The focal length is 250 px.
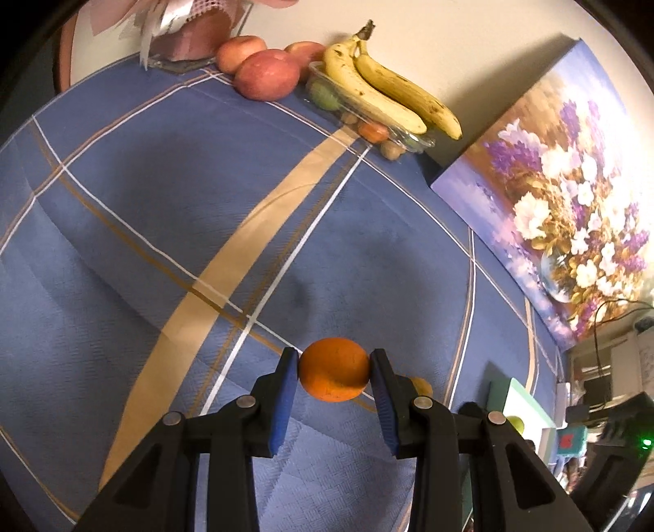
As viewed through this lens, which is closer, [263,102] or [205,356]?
[205,356]

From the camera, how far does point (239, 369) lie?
14.0cm

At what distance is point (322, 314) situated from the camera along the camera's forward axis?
178mm

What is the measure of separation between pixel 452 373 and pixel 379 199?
0.195 meters

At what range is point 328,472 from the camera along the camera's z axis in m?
0.139

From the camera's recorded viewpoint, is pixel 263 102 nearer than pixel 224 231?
No

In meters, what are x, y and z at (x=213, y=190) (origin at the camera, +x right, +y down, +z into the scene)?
(-0.090, -0.075, 0.169)

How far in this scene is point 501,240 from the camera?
13.06 inches

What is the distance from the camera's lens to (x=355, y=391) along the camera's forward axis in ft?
0.359

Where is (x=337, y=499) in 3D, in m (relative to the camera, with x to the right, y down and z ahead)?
(0.004, 0.152, 0.133)

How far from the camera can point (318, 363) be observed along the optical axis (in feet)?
0.353

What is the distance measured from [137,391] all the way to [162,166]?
16.9 centimetres

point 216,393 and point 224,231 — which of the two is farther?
point 224,231

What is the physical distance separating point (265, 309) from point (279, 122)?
8.21 inches

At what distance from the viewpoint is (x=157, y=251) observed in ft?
0.447

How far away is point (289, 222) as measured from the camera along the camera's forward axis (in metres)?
0.190

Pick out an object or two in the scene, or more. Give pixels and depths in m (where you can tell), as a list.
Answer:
- blue checked tablecloth (164, 246): 0.140 m
- flower painting (564, 197)

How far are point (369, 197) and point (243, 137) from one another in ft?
0.463
